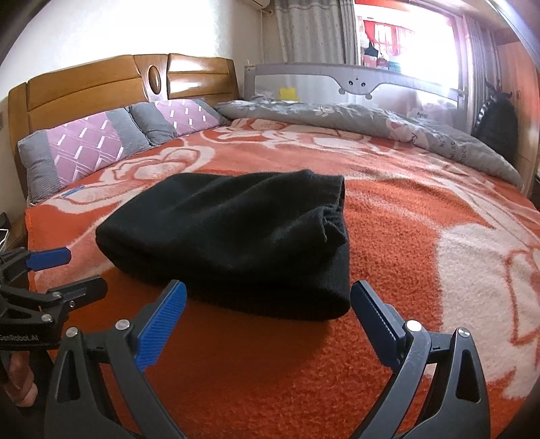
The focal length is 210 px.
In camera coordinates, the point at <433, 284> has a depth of 6.2 inches.
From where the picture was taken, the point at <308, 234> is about 5.1 inches away.
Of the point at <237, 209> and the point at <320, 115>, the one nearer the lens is the point at <237, 209>.
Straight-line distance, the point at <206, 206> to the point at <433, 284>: 9.6 inches.
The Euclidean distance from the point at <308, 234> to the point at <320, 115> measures 37.3 inches.
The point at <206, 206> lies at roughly 7.3 inches from the camera.
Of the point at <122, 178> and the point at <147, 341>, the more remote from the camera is the point at <122, 178>.
